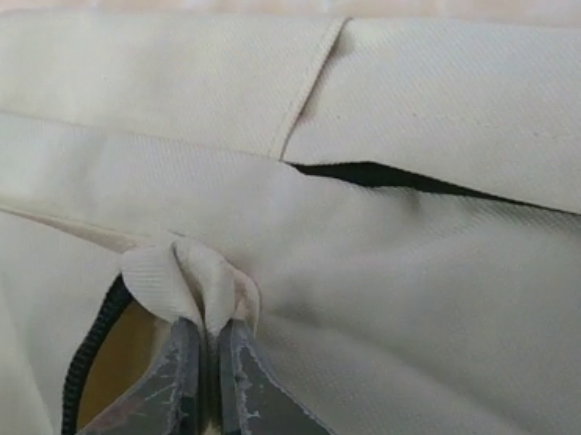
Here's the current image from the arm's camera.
- Estimate the camera's range to the spot at pixel (x=354, y=238). Report lengths in centimetres.
- 18.1 cm, roughly.
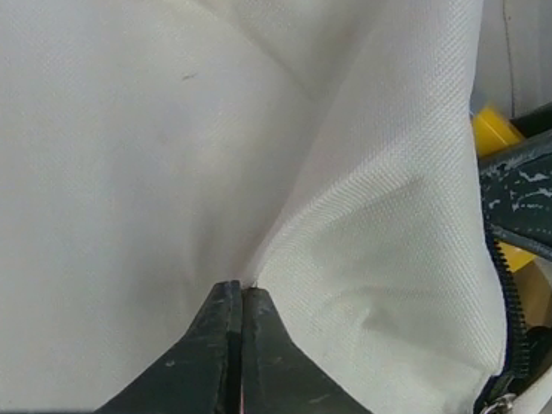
- Estimate the camera's range to the spot at pixel (x=156, y=291). Report lengths in centimetres.
- 17.5 cm, roughly.
